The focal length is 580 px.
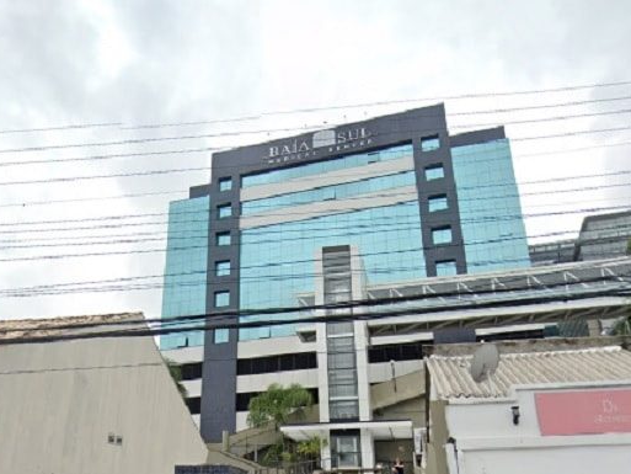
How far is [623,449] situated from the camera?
898 centimetres

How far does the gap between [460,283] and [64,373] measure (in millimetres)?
26903

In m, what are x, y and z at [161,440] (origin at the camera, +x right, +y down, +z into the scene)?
(-3.86, 5.09, 14.44)

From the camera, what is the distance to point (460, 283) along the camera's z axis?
35.4 meters

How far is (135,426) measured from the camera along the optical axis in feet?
45.3

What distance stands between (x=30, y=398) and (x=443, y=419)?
849 centimetres

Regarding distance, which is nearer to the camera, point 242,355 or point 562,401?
point 562,401

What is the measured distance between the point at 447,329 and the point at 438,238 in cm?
949

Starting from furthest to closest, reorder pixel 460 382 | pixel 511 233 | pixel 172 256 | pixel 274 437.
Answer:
pixel 172 256 → pixel 511 233 → pixel 274 437 → pixel 460 382

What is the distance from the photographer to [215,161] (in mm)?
54658

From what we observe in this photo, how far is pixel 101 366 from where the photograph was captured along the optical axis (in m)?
13.4

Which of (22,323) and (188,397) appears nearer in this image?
(22,323)

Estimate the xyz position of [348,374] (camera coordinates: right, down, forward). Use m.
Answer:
(1.90, 7.88, 32.94)

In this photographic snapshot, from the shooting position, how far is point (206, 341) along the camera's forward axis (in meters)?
47.4

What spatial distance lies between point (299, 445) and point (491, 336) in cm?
1717

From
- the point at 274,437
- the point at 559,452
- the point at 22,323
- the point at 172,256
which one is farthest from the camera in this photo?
the point at 172,256

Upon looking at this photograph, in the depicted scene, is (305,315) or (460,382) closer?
(460,382)

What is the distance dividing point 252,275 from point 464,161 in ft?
65.0

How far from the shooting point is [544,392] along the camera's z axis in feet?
30.8

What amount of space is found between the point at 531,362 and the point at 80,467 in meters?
9.95

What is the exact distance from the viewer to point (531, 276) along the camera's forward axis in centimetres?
3370

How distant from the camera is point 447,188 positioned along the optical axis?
1809 inches

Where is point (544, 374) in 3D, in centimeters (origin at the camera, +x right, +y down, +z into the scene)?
(441, 265, 1112)
